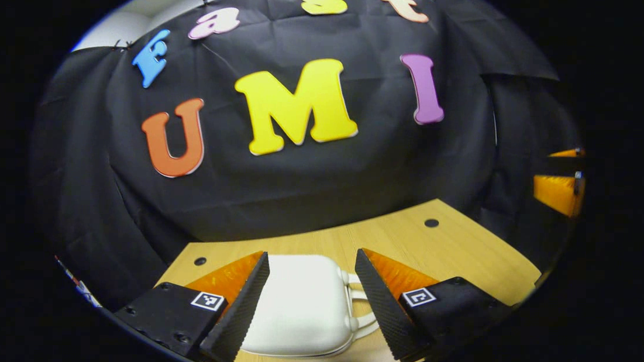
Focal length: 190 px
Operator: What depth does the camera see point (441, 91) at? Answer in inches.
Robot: 20.9 inches
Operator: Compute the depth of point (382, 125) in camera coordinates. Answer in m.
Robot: 0.543 meters
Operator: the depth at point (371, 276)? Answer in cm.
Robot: 10.6 centimeters
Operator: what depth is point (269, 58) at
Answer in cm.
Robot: 45.2 centimeters
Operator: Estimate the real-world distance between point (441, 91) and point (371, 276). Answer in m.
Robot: 0.755 meters
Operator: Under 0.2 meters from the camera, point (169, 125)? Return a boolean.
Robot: False
